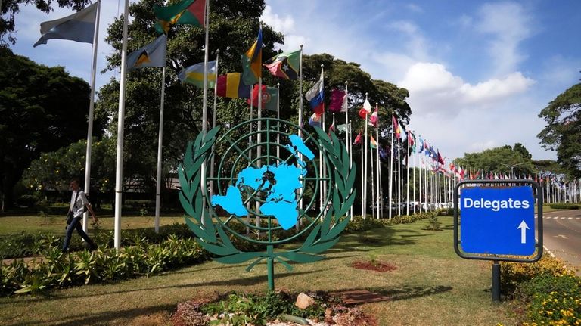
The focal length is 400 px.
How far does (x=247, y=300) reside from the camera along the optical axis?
595 cm

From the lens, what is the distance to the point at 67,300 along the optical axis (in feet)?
20.5

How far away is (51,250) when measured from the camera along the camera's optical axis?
780 cm

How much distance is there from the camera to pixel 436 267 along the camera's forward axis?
32.1ft

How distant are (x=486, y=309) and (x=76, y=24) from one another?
10929mm

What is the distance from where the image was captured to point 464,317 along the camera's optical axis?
589 cm

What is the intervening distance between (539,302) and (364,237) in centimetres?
1088

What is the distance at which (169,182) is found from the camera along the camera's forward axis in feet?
153

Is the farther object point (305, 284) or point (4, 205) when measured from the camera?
point (4, 205)

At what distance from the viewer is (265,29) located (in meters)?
21.4

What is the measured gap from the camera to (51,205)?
31.7 m

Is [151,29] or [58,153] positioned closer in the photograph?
[151,29]

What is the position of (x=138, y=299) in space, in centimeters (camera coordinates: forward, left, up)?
(639, 243, -219)

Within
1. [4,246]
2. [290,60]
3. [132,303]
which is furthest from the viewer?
[290,60]

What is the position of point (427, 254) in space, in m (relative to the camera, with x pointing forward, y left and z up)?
(12.12, -4.17, -2.78)

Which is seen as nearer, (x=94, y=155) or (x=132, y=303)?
(x=132, y=303)

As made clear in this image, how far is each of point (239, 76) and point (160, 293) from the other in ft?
30.9

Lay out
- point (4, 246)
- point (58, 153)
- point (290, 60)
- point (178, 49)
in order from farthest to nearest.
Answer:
1. point (58, 153)
2. point (178, 49)
3. point (290, 60)
4. point (4, 246)

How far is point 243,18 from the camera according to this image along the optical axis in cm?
2120

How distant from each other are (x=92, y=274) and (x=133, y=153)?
59.8 feet

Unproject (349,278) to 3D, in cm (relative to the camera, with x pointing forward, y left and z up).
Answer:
(830, -122, -241)

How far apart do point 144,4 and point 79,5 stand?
27.7 feet

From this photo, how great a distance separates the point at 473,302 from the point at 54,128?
31.8 metres
